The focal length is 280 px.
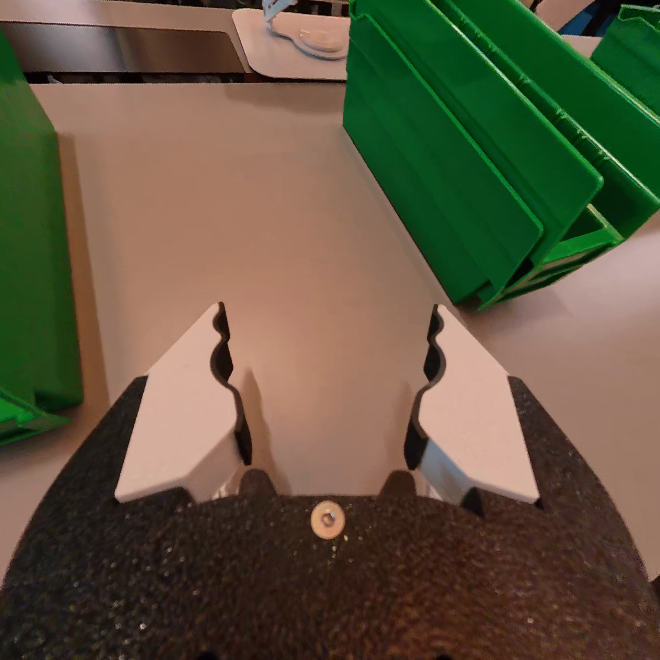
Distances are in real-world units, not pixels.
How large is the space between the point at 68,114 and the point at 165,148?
9.6 cm

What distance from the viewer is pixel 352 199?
29.0 cm

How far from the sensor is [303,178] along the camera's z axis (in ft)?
0.950

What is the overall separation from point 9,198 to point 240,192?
15.8 centimetres

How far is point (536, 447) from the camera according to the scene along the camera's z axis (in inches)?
2.63

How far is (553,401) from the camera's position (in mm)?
234

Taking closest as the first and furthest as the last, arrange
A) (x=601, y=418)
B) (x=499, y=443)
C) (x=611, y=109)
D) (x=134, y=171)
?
1. (x=499, y=443)
2. (x=611, y=109)
3. (x=601, y=418)
4. (x=134, y=171)

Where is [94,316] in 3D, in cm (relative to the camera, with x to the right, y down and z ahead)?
(-16.8, -1.0, 19.7)

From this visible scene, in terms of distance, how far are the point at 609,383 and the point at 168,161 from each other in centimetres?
46.1

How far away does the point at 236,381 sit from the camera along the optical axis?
0.196 metres

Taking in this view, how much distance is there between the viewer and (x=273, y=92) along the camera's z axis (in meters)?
0.340

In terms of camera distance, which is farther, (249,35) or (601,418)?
(249,35)

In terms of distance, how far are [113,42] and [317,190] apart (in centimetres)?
30.9

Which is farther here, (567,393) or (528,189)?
(567,393)

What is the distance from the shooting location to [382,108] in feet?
0.848

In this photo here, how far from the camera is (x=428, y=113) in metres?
0.212

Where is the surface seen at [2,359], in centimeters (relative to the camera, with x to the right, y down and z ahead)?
(-13.7, 1.2, 11.6)

